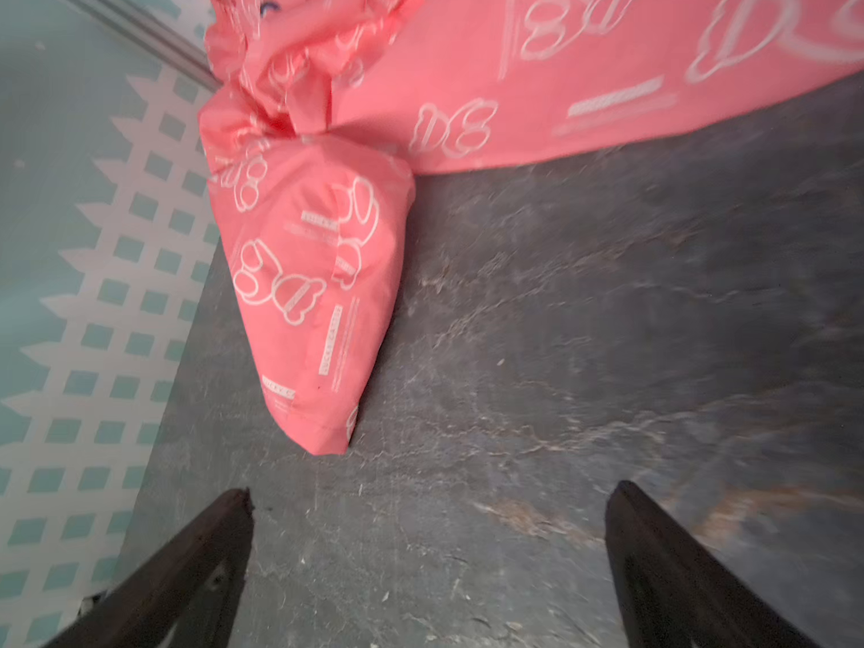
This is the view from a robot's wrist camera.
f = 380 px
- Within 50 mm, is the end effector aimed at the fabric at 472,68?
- No
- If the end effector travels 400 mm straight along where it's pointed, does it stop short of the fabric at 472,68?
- No
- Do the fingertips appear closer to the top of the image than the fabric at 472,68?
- No
